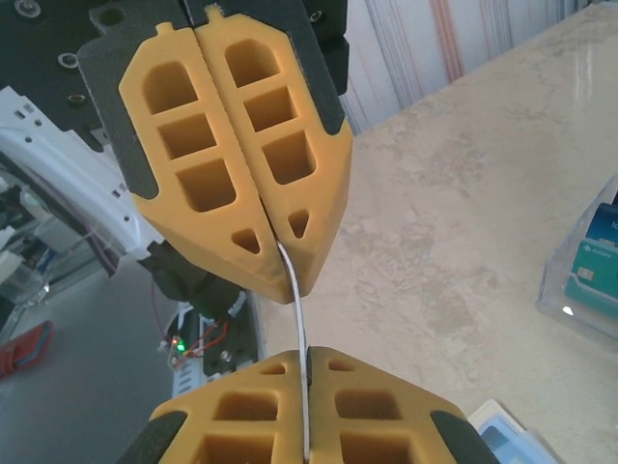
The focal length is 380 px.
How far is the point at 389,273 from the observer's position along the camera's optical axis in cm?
44.1

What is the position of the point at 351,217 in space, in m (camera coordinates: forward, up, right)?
(0.542, 0.017, 0.063)

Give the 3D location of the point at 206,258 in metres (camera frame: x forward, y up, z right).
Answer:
(0.088, -0.007, -0.023)

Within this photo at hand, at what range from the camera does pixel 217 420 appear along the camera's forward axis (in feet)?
0.21

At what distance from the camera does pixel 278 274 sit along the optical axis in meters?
0.08

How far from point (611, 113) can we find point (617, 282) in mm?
280

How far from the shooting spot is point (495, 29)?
703 mm

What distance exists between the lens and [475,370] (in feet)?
1.06

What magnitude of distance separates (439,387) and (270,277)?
30.0cm

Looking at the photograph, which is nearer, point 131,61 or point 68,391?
point 131,61

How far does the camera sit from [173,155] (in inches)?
3.49

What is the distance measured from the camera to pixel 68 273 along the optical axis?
853mm

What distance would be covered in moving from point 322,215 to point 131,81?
5.1 centimetres

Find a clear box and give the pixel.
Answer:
(587, 275)

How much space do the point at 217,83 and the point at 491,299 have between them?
0.35 metres

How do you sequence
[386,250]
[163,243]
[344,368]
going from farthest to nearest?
[386,250] > [163,243] > [344,368]

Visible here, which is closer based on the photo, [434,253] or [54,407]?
[434,253]

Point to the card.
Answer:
(298, 300)

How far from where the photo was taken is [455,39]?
0.70m
